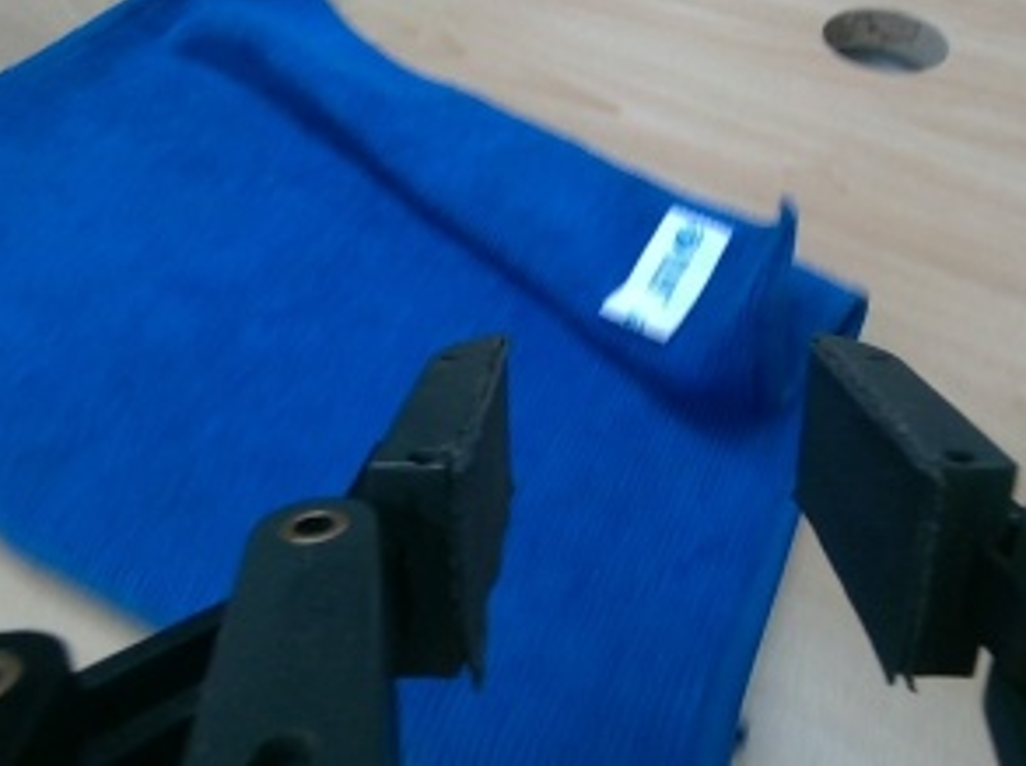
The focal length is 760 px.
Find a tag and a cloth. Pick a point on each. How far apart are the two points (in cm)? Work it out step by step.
Tag: pixel (667, 271), depth ≈ 19.2 cm
Cloth: pixel (204, 260), depth ≈ 22.1 cm
Difference across the image ≈ 13.2 cm
Depth difference = 22.1 - 19.2 = 2.9 cm
Total distance = sqrt(difference across the image^2 + depth difference^2) = sqrt(13.2^2 + 2.9^2) = 13.5 cm
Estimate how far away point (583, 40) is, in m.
0.303
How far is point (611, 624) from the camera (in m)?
0.156
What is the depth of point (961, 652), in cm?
7.4
